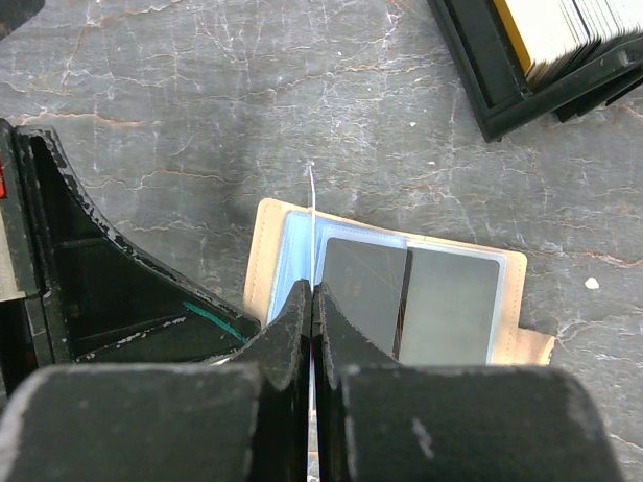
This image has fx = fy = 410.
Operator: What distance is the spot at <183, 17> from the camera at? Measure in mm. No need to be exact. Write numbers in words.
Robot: two hundred sixty-one millimetres
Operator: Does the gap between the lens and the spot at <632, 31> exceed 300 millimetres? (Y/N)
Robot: N
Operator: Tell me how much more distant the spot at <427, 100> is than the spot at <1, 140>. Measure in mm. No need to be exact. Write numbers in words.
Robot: one hundred thirty-seven millimetres
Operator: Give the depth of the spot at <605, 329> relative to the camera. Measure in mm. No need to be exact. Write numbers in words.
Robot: two hundred twenty-eight millimetres
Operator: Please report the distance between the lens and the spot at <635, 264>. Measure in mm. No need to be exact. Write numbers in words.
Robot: two hundred thirty millimetres
